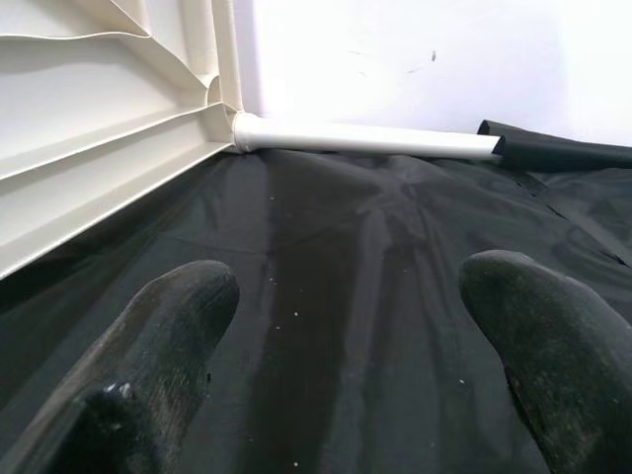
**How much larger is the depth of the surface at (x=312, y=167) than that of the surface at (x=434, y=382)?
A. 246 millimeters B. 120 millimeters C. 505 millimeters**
A

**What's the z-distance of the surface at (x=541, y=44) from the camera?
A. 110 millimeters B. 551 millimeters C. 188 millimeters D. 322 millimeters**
B

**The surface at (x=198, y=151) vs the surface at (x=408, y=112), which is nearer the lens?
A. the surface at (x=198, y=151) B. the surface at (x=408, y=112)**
A

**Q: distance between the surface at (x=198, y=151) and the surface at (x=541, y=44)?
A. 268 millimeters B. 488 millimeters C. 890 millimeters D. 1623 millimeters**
B

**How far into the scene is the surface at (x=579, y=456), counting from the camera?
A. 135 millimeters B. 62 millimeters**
B

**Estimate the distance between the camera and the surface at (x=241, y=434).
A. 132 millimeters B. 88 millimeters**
A

